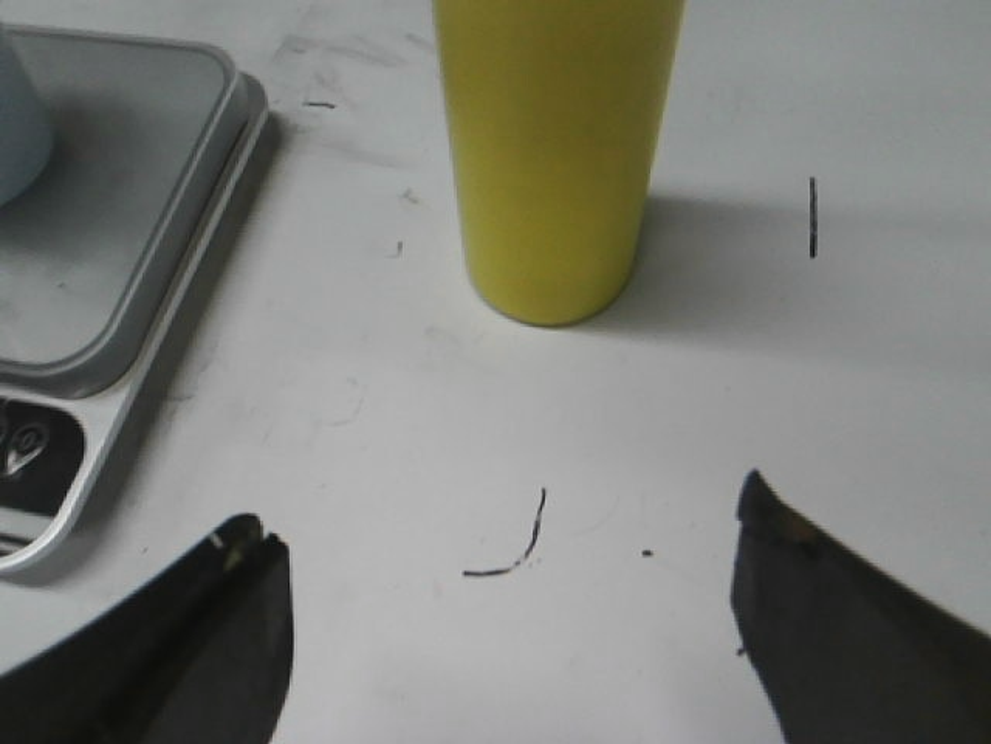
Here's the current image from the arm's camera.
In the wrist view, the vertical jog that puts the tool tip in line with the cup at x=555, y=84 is 3 in up.
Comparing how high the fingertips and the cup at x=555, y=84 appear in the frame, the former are lower.
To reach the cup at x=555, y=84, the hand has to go right.
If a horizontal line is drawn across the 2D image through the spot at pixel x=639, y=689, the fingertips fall above it.
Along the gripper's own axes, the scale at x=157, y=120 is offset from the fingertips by 5 in to the left, 2 in up and 8 in forward.
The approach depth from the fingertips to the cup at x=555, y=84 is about 4 in.
